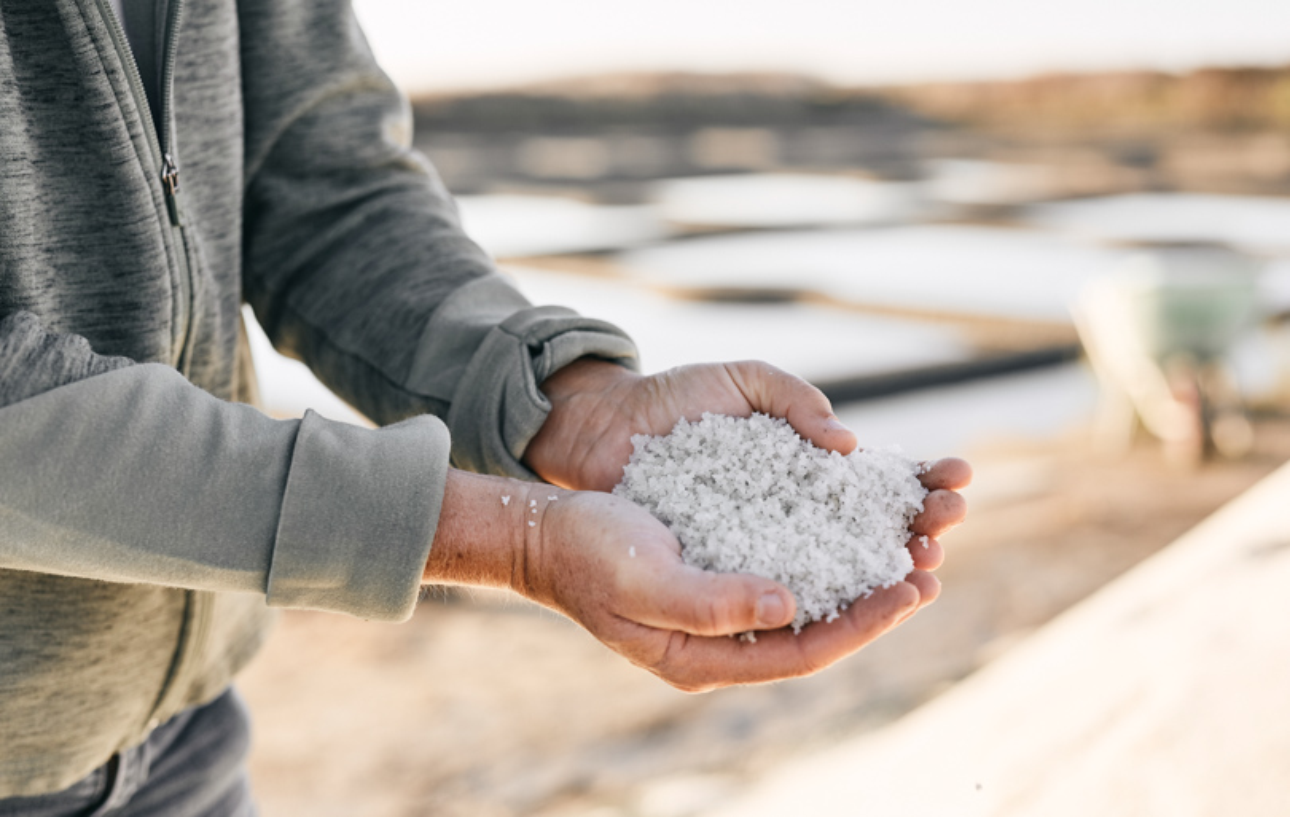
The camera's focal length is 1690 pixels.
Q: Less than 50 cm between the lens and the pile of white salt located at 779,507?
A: no
